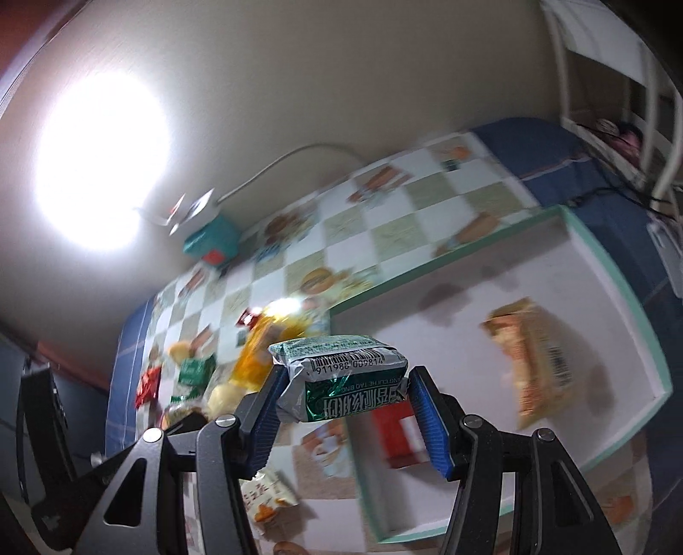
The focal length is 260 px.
[request] Relative to the camera, is the surface at (420, 101) farther off than the surface at (127, 280)?
[reply] No.
[request] Tell which is farther away: the surface at (386, 217) or the surface at (532, 400).
[reply] The surface at (386, 217).
[request] By what amount is the surface at (270, 178) deeper than the surface at (523, 285)?
[reply] 19.6 cm.
[request] Estimate the distance from the camera to the surface at (255, 275).
[reply] 40.4 cm.
[request] Give me the direct distance from the surface at (420, 101) to the surface at (127, 280).
[reply] 79.7 cm.
[request] Estimate how far the surface at (270, 178) lies from the surface at (523, 285) in the physical scene.
[reply] 41.4 cm.
